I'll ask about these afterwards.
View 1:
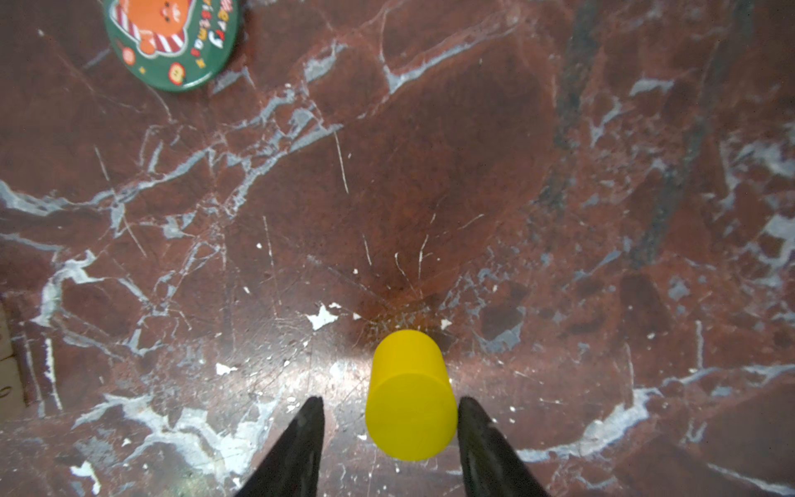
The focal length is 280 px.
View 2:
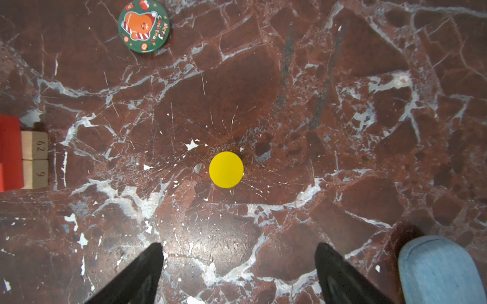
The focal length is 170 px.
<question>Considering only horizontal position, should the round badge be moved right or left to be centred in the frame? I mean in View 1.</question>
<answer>right</answer>
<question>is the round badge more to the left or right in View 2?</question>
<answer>left</answer>
